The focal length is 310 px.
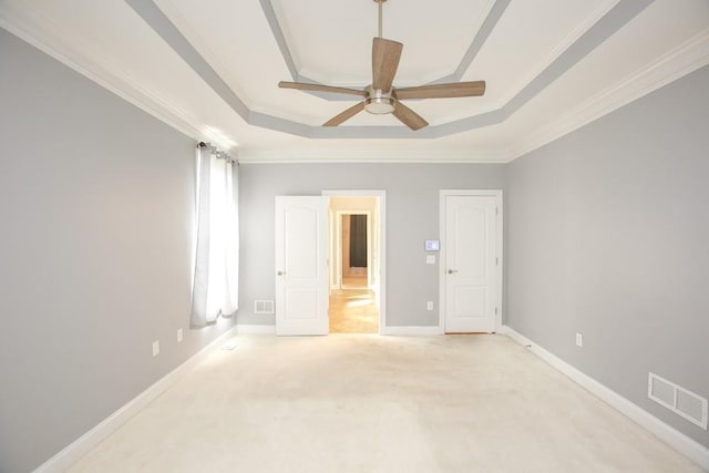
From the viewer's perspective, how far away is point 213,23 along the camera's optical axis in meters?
1.98

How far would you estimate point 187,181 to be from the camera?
3.21 m

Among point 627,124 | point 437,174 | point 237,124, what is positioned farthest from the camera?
point 437,174

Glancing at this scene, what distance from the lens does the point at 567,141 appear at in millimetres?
3141

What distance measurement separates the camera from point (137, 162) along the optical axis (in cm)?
251

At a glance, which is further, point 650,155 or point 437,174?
point 437,174

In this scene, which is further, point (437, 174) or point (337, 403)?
point (437, 174)

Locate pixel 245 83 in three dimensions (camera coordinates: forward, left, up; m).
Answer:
(2.85, 1.02, 1.42)

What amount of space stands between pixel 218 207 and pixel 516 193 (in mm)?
3861

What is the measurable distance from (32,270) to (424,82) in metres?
3.28

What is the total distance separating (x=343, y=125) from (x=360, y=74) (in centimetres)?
90

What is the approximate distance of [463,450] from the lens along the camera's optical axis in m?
2.05

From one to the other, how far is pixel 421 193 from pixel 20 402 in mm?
4166

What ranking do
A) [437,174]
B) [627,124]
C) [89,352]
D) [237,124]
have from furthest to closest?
[437,174] → [237,124] → [627,124] → [89,352]

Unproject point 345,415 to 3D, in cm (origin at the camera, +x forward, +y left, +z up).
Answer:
(243, 7, -143)

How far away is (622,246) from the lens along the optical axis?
2.51 m

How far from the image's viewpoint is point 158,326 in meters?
2.78

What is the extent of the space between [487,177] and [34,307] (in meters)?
4.72

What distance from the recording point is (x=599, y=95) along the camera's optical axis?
8.57ft

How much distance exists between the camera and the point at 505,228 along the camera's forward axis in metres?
4.38

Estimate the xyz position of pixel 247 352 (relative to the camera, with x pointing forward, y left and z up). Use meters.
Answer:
(3.72, 1.30, -1.42)

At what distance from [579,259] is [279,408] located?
10.2 feet

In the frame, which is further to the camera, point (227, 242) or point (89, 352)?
point (227, 242)
